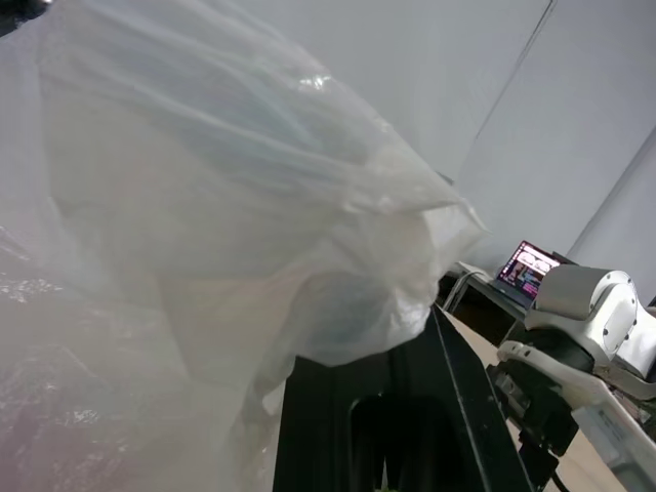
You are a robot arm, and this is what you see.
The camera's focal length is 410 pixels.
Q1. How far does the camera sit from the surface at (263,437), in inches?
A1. I'd estimate 3.1 in.

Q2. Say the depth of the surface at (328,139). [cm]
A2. Estimated at 8.4 cm.

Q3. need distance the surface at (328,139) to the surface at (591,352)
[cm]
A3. Just about 21.3 cm.

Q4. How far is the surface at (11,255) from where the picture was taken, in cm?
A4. It's roughly 15.6 cm from the lens.

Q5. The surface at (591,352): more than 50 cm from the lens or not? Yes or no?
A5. No.

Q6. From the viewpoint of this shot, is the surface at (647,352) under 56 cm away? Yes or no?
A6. Yes.

